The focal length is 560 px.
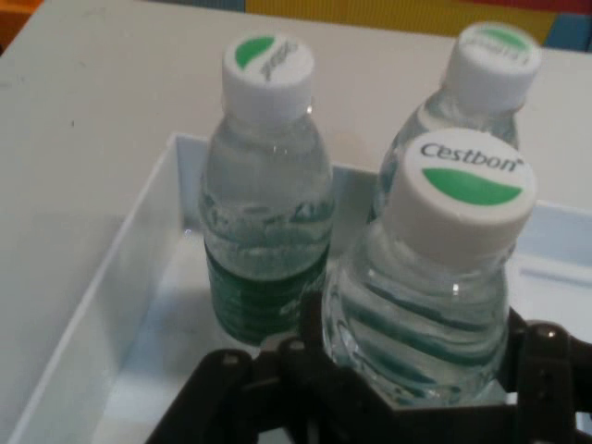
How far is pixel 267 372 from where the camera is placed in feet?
0.431

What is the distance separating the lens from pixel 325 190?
23.0 centimetres

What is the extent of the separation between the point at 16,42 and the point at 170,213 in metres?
0.272

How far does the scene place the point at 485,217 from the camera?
12.5 cm

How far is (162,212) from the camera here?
0.324 m

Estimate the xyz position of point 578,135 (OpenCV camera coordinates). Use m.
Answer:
(0.235, -0.072, 0.472)

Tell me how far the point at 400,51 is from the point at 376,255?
0.425 m

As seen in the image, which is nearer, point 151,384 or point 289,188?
point 289,188

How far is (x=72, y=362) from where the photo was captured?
0.824 feet

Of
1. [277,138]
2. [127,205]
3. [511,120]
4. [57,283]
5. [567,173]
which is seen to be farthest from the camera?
[567,173]

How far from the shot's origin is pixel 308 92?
0.193 meters

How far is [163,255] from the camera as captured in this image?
1.123 ft

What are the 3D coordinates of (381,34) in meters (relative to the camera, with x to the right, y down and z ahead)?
(0.082, -0.181, 0.545)

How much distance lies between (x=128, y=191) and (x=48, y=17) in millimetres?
235

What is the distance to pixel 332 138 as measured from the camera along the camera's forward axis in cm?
44.6

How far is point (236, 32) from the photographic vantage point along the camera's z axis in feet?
1.732

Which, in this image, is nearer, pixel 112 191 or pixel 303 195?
pixel 303 195

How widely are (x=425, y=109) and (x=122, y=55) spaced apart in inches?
13.46

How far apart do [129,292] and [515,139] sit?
8.07 inches

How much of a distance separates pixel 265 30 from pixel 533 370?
479 mm

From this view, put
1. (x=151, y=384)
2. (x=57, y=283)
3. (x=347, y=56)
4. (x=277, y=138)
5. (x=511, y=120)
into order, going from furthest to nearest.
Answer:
(x=347, y=56) → (x=57, y=283) → (x=151, y=384) → (x=511, y=120) → (x=277, y=138)

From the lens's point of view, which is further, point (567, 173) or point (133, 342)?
point (567, 173)

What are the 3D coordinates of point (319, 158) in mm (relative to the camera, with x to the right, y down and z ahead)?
(9, -25, 222)
